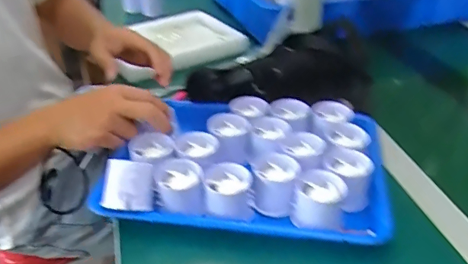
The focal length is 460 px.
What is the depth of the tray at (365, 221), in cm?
58.2
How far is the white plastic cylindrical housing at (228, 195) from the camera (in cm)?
52.9
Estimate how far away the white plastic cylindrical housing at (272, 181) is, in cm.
54.2
